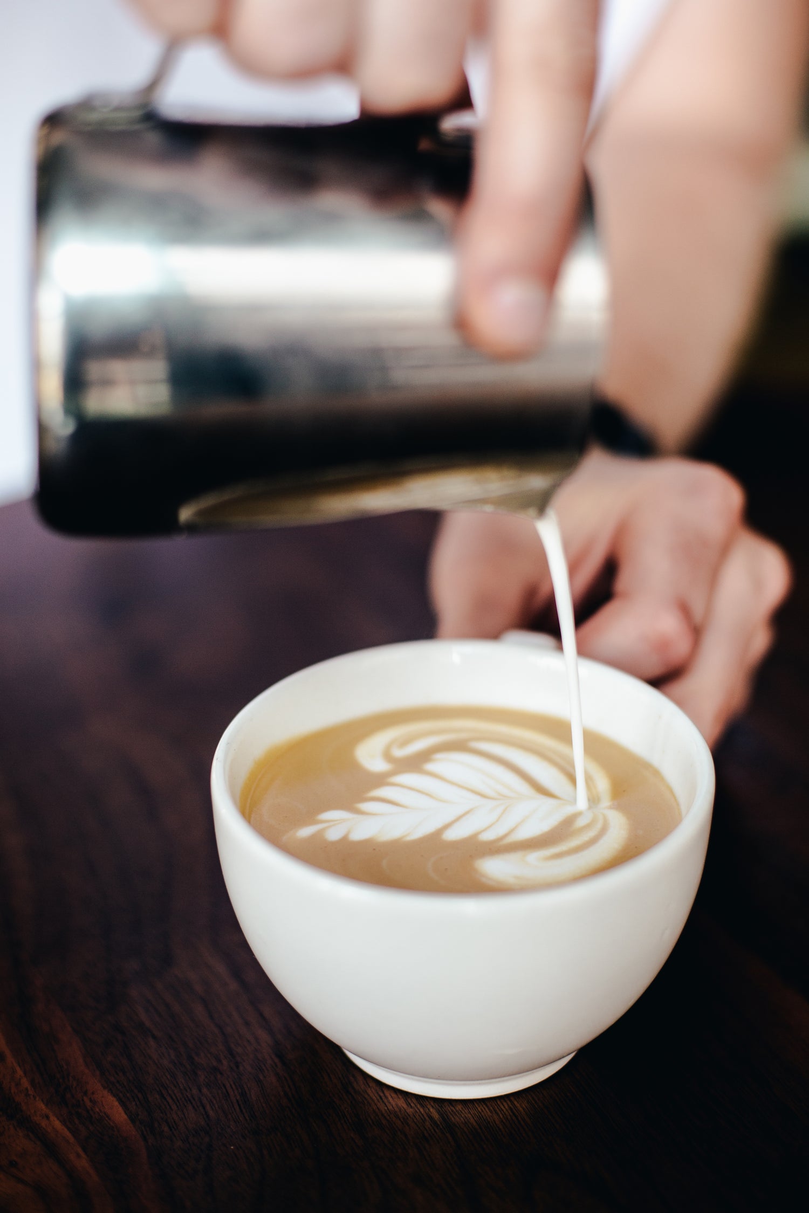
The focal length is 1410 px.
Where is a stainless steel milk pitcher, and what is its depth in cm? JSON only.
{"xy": [278, 330], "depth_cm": 29.9}
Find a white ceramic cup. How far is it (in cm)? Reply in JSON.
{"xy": [462, 946], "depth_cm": 28.7}
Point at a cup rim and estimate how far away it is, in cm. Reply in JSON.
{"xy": [495, 894], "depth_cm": 28.5}
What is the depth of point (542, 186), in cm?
29.9
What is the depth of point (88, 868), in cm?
38.3
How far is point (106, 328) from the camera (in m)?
0.29
